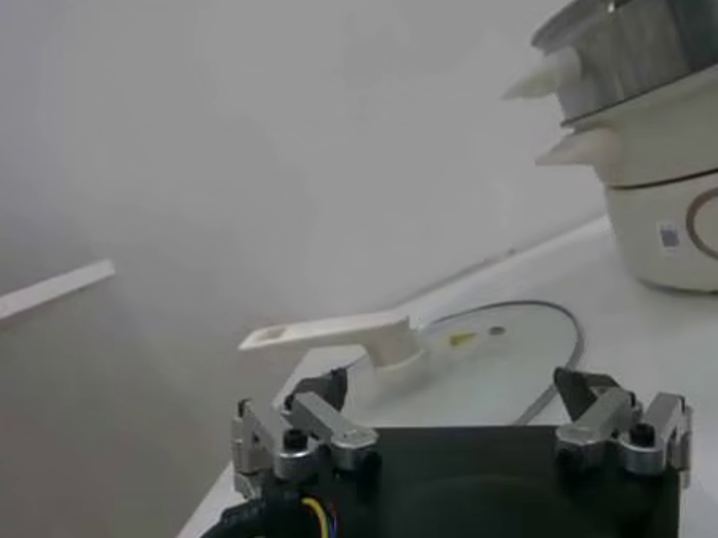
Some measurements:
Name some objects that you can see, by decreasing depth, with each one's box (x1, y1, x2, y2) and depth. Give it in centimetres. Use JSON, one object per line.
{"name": "white handle", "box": [240, 312, 422, 368], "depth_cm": 43.0}
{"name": "white handle", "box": [503, 48, 583, 99], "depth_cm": 37.3}
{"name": "white handle", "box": [537, 127, 622, 170], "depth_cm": 37.0}

